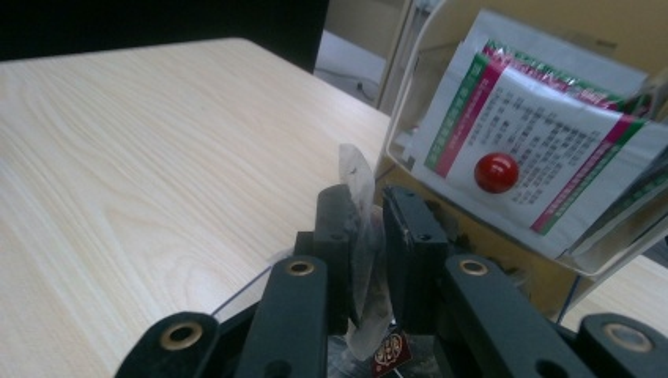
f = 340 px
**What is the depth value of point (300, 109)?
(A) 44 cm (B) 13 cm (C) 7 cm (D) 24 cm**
A

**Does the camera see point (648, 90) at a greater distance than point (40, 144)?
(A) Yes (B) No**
B

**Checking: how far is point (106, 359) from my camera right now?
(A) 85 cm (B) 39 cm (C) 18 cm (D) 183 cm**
C

